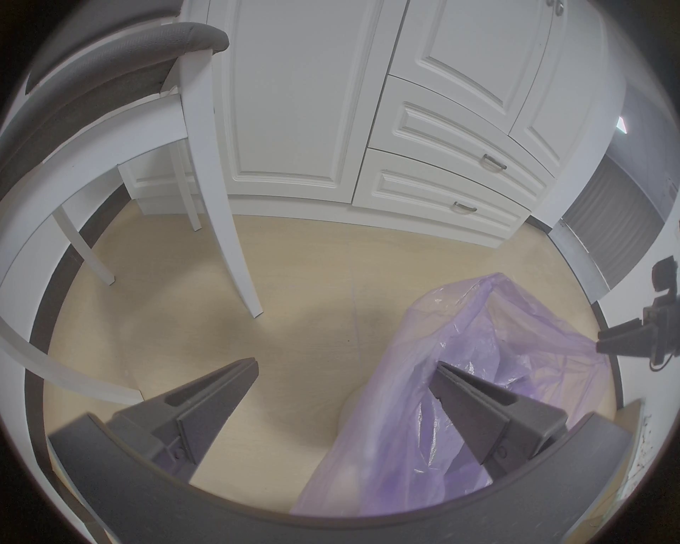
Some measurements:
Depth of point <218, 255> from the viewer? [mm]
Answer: Somewhere near 446 mm.
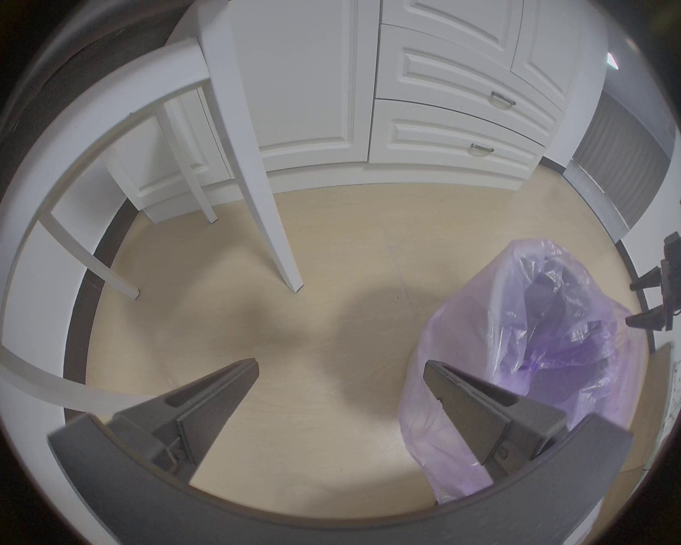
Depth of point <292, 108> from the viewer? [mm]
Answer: Somewhere near 326 mm.
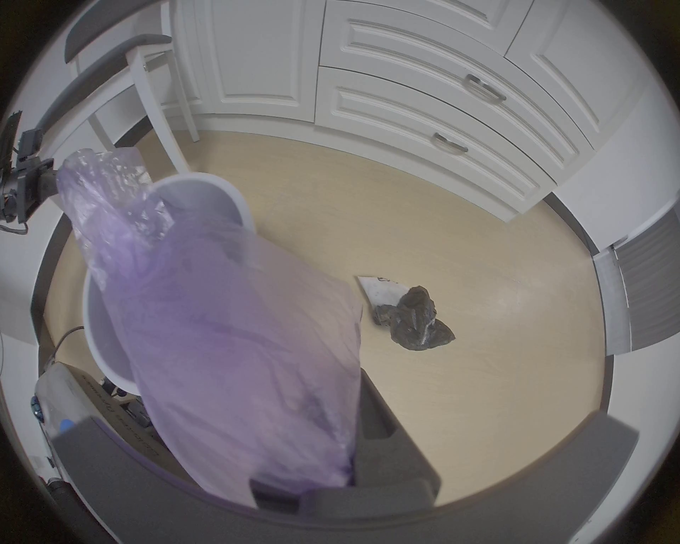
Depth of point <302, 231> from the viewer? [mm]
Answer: Somewhere near 422 mm.
